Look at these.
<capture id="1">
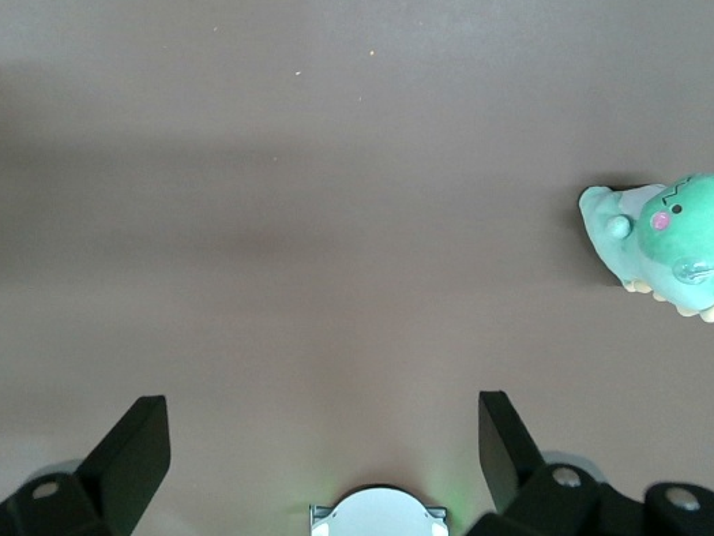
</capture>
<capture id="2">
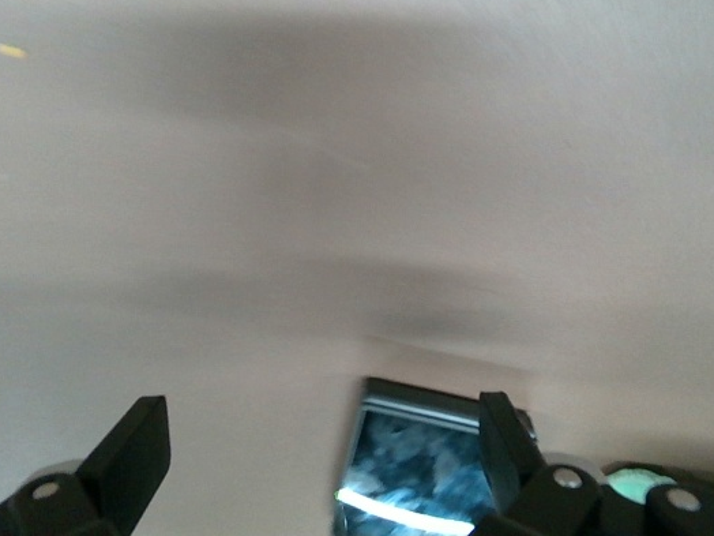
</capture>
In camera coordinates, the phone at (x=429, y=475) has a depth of 22.5 cm.
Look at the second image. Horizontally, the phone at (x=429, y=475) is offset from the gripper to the right.
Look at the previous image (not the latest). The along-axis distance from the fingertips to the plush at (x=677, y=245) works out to 29.0 cm.
